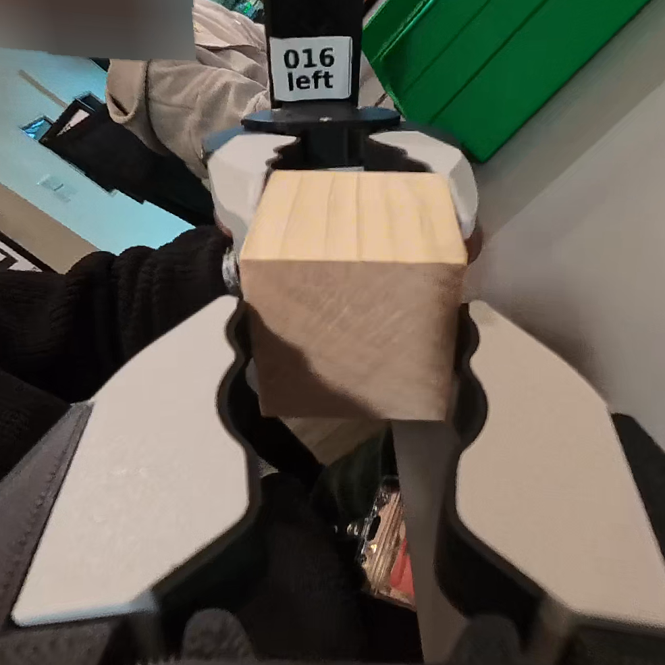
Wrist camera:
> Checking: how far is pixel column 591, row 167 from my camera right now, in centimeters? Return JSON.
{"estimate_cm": 27.4}
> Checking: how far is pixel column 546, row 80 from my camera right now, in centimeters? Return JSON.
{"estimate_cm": 34.5}
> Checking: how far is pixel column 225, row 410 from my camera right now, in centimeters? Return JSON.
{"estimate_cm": 9.3}
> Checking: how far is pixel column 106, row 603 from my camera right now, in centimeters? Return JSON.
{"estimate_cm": 6.4}
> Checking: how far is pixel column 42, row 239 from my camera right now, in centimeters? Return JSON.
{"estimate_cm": 393.6}
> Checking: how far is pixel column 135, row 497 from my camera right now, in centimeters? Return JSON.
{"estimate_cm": 7.7}
